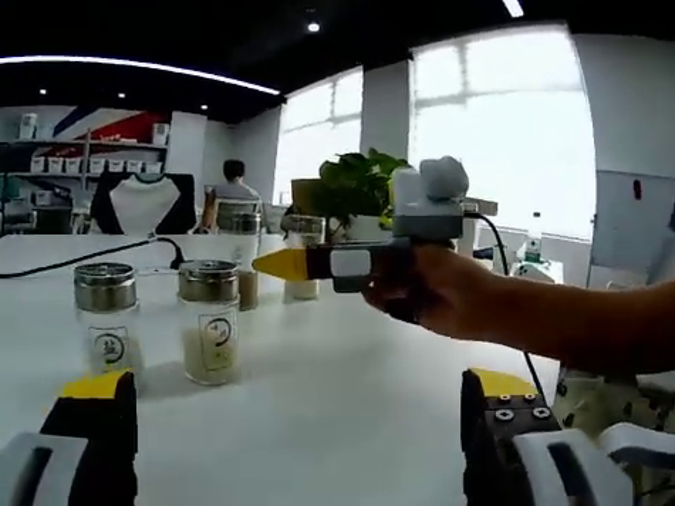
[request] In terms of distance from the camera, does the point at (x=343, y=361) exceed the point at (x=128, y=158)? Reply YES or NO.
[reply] NO
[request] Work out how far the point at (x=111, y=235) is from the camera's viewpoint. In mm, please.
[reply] 847
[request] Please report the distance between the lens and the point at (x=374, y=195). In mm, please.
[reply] 961
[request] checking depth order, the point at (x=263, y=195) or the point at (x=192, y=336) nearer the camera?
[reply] point at (x=192, y=336)
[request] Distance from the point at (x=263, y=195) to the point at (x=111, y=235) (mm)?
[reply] 3843
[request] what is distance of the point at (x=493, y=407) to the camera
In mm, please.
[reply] 82
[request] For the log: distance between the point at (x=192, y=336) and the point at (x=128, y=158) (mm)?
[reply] 5135
